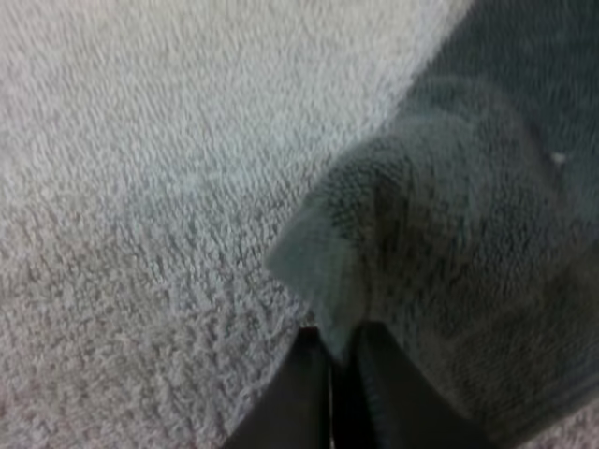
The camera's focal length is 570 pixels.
**Question:** How much farther from the camera is the point at (239, 256) than the point at (483, 166)? Use centimeters.
**Answer:** I'd say 3.2 centimetres.

**Question:** Could you estimate how far the point at (456, 59) is from the camera? Use centimeters.
**Answer:** It's about 14.5 centimetres away.

**Question:** Determine whether the point at (490, 70) is positioned farther from the camera than the point at (310, 36).
**Answer:** no

**Question:** How far is the point at (161, 119) from me, looking through this camera? Use centimeters.
**Answer:** About 17.0 centimetres from the camera.

**Question:** From this vantage point, how far off is the point at (123, 386)? Use centimeters.
**Answer:** I'd estimate 15.4 centimetres.

**Question:** Could you tell me how far apart the point at (456, 59) and the point at (483, 166) really are? Use centimeters.
**Answer:** Best guess: 3.2 centimetres.

